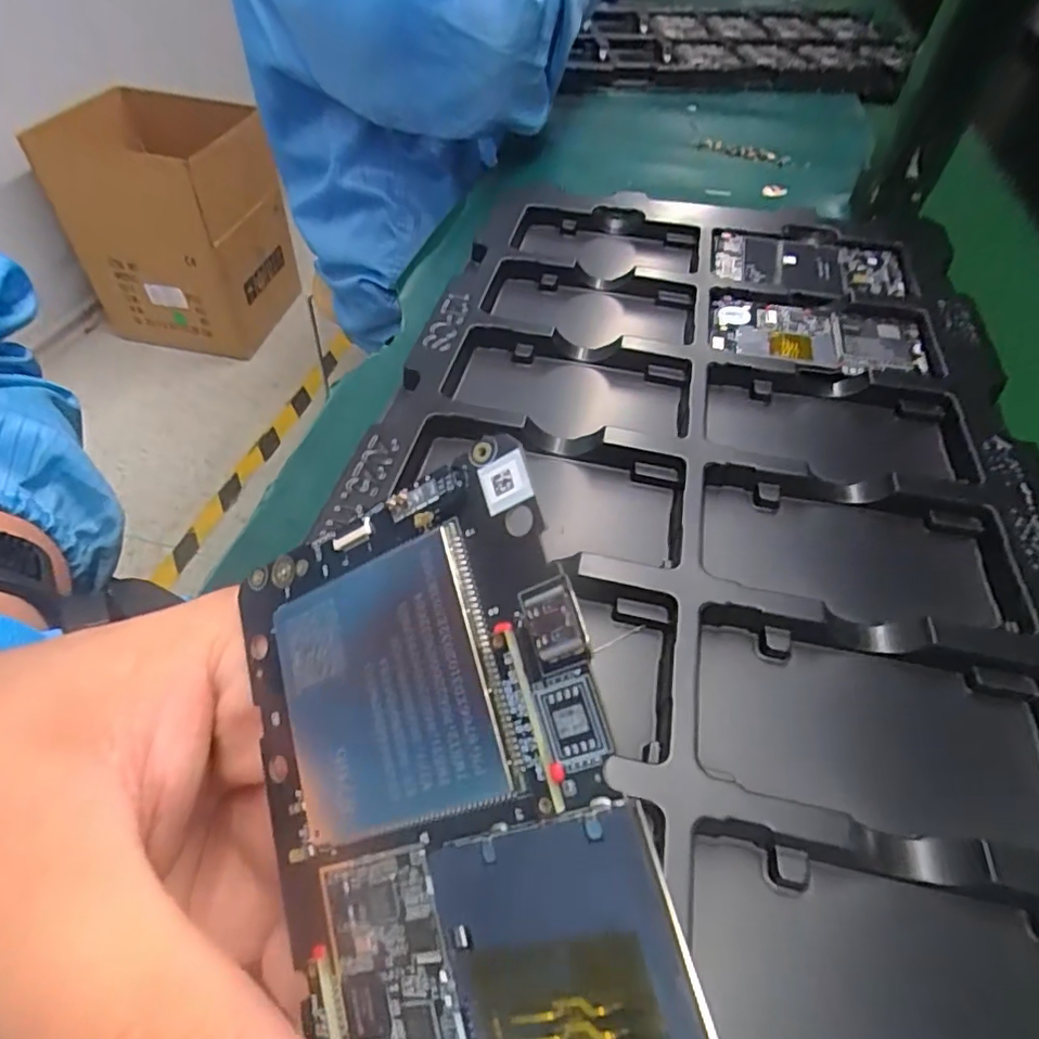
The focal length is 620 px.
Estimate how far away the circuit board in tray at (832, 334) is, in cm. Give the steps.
Opposite edges: (710, 325), (927, 358)
True size ~ 13.8 cm
Size in the image = sqrt((927 - 710)**2 + (358 - 325)**2) = 219 px
Depth = focal length * true size / size in the image = 620 * 13.8 / 219 = 39.1 cm
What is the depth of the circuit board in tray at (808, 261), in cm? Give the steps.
Opposite edges: (712, 254), (904, 278)
True size ~ 13.8 cm
Size in the image = sqrt((904 - 712)**2 + (278 - 254)**2) = 193 px
Depth = focal length * true size / size in the image = 620 * 13.8 / 193 = 44.3 cm
